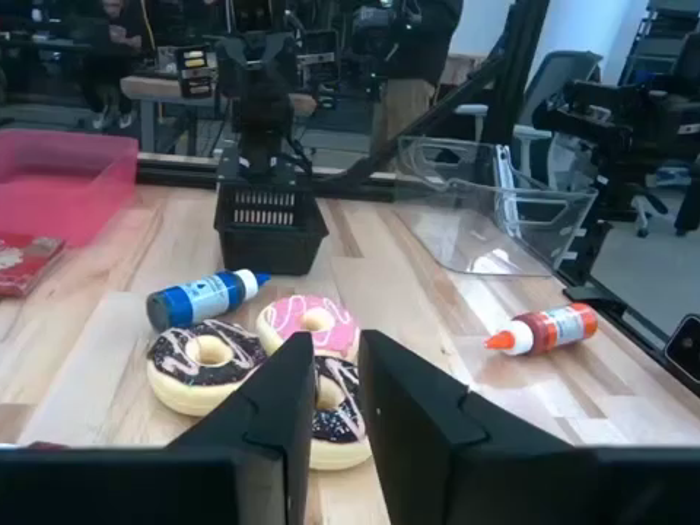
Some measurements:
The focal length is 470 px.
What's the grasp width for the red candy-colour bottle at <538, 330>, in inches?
roughly 1.3 inches

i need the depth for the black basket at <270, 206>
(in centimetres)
About 60.4 centimetres.

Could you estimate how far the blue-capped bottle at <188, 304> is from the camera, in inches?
Depth: 14.8 inches.

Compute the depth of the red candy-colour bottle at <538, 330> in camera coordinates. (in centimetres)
The camera is 39.9 centimetres from the red candy-colour bottle at <538, 330>.

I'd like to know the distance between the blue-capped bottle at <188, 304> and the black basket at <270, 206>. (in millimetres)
It's about 257 millimetres.

